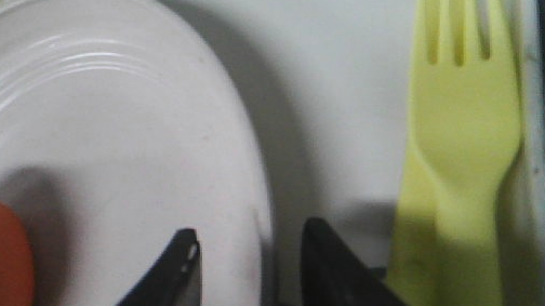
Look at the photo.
Compared with the fingertips, the fork @ <464, 115> sits off to the side by 48 millimeters to the right.
For alignment with the plate @ <78, 104>, the direction of travel is left.
The z-distance from the camera to the plate @ <78, 104> is 204 millimeters.
In camera coordinates, the fork @ <464, 115> has a depth of 125 millimeters.
